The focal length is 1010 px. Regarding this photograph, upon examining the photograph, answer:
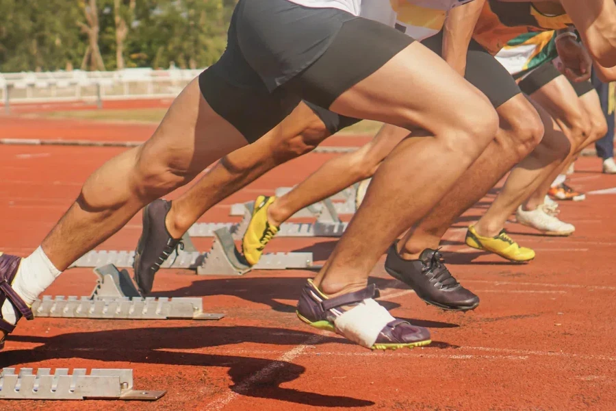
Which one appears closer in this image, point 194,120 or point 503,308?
point 194,120

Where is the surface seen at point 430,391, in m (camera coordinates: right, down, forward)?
(0.42, 0.64, 3.50)

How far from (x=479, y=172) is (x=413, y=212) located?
1.91 m

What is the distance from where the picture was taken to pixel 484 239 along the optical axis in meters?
6.30

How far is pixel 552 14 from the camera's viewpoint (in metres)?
4.77

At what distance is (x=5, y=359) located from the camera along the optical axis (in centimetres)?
411

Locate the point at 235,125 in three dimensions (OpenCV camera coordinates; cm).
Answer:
(-27, -29, 368)

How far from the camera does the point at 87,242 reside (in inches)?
152

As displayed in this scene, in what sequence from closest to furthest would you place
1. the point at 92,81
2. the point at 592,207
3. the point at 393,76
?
the point at 393,76 < the point at 592,207 < the point at 92,81

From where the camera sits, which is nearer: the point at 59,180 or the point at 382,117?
the point at 382,117

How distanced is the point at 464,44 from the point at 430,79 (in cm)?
161

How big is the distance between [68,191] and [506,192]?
6.10m

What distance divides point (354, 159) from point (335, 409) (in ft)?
8.75

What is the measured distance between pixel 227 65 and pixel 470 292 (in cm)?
142

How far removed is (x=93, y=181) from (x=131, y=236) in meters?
4.25

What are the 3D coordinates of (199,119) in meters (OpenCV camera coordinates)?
(-0.40, -0.31, 3.69)

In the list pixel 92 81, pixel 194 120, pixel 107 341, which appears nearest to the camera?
pixel 194 120

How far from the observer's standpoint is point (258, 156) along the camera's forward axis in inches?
197

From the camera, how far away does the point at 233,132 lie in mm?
3705

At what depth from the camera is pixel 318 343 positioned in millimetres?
4305

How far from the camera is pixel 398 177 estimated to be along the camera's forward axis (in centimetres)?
321

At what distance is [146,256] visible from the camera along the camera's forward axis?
478cm
